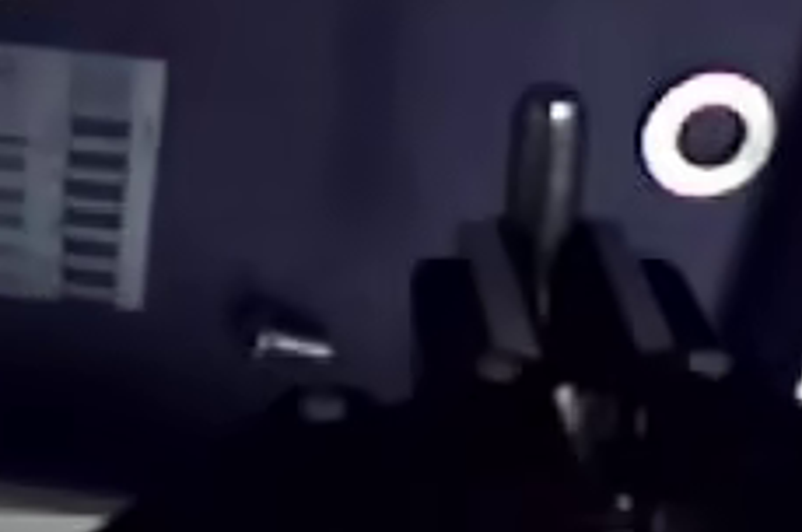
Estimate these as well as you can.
Input: Does the washer at pixel <716, 89> have a width larger than 6 cm?
(A) Yes
(B) No
Output: (B) No
